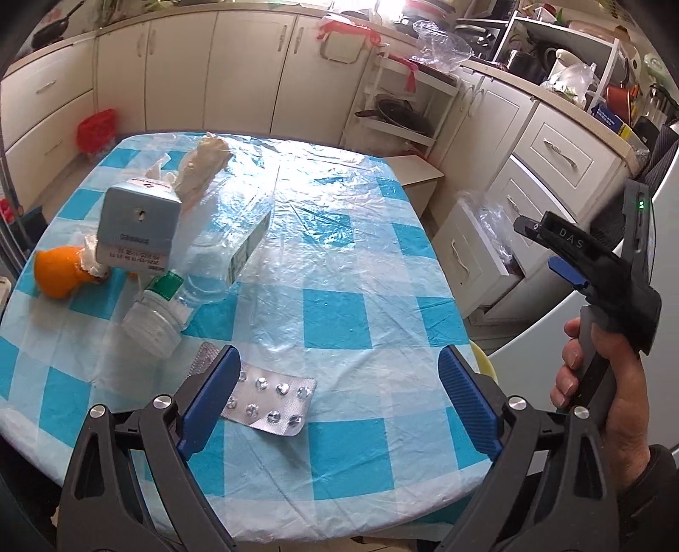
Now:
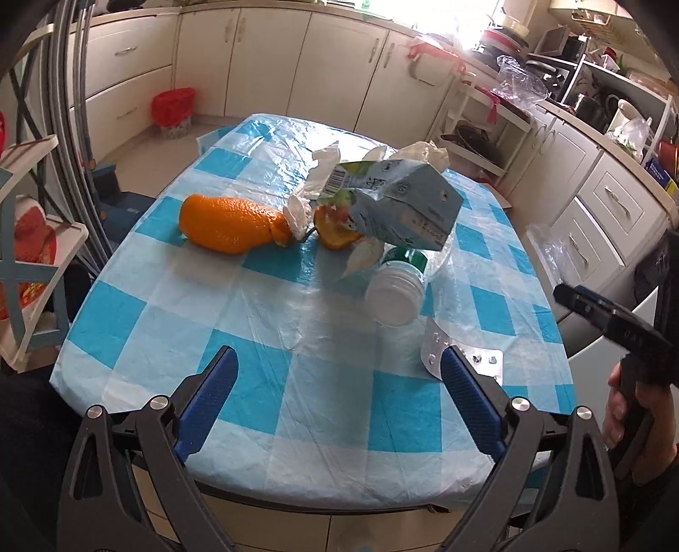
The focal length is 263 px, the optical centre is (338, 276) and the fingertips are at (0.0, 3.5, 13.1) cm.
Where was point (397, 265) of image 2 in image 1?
[143, 294]
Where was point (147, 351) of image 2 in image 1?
[20, 387]
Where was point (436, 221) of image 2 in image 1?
[137, 246]
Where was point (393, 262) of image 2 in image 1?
[144, 292]
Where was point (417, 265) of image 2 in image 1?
[164, 290]
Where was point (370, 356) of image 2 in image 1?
[149, 388]
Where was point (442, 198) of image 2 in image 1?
[137, 217]
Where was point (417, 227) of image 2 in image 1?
[118, 259]
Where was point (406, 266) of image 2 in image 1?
[147, 294]
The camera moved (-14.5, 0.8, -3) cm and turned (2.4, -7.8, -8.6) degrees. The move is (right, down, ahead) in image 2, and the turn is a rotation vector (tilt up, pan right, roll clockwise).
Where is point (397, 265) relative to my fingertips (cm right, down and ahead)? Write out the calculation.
Same point in image 1: (143, 294)
Lens distortion: too large to triangulate
Depth ≈ 17.9 cm
Right of the camera = (x - centre x) × depth / focal length = (397 - 338) × 17.9 / 263 = 4.0 cm
Down from the camera = (y - centre y) × depth / focal length = (265 - 276) × 17.9 / 263 = -0.7 cm
From the fingertips = (right, down, depth) - fingertips = (4.0, -0.7, 17.9) - (0.0, 3.5, 13.1) = (4.0, -4.2, 4.8) cm
Would the fingertips close on that exact spot? no
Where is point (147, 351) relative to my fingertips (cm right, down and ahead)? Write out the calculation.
Same point in image 1: (20, 387)
Lens distortion: too large to triangulate
Depth ≈ 13.1 cm
Right of the camera ≈ -12.3 cm
Down from the camera ≈ 4.8 cm
From the fingertips = (right, down, depth) - fingertips = (-12.3, 4.8, 13.1) - (0.0, 3.5, 13.1) = (-12.3, 1.3, 0.0) cm
Would the fingertips close on that exact spot? no
